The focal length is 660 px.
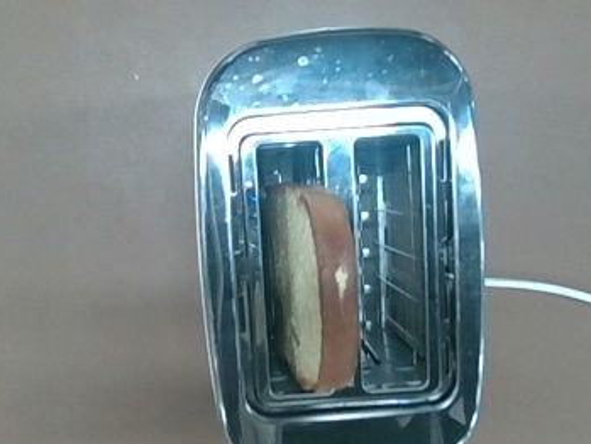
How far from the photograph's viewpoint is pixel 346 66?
35.1cm

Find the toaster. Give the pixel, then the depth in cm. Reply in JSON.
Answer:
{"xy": [339, 78], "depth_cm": 35.1}

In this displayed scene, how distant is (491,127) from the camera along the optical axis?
1.795 ft

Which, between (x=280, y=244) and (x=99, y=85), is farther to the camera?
(x=99, y=85)

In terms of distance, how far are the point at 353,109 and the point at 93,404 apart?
1.124ft

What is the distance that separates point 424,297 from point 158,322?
25.0 cm

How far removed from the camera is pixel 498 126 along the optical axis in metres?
0.547

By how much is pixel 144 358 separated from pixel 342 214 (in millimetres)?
289

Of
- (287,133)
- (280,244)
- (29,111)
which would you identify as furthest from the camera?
(29,111)

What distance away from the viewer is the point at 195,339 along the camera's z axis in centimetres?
53.6

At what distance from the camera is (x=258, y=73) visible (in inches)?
13.75

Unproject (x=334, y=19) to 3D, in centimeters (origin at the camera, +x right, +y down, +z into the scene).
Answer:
(2.9, -15.8, 53.3)

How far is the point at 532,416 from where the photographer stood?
0.562 meters

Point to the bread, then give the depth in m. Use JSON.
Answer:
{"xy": [307, 287], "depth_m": 0.326}

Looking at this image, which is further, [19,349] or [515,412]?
[515,412]

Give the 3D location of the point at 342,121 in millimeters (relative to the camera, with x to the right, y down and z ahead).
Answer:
(24, -52, 352)

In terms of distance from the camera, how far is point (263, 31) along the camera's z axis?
52.9 centimetres

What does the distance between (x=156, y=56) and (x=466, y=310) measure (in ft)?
1.030

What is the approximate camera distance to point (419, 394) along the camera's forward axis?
36.8 cm
